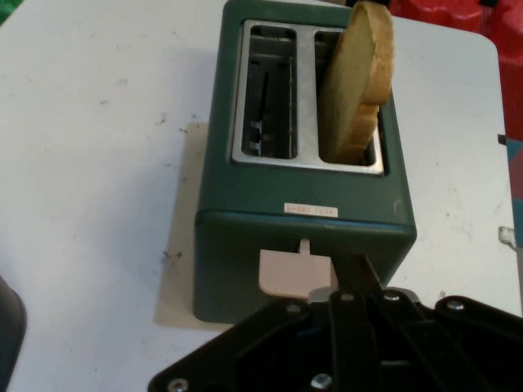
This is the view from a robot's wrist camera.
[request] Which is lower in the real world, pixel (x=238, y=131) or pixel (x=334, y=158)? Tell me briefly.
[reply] It's pixel (x=334, y=158).
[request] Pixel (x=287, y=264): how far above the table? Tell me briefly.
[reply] Its height is 14.0 cm.
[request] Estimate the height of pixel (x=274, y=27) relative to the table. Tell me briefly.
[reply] Its height is 15.8 cm.
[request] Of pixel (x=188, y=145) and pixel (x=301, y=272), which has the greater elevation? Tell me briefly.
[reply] Pixel (x=301, y=272) is higher.
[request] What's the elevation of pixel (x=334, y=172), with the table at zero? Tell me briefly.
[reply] It's 15.8 cm up.
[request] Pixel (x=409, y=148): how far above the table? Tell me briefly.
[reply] Its height is 0.0 cm.
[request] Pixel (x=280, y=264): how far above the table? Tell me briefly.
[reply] It's 14.0 cm up.
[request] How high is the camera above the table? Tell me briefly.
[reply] The camera is at 38.2 cm.
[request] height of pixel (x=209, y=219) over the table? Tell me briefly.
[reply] Its height is 15.1 cm.
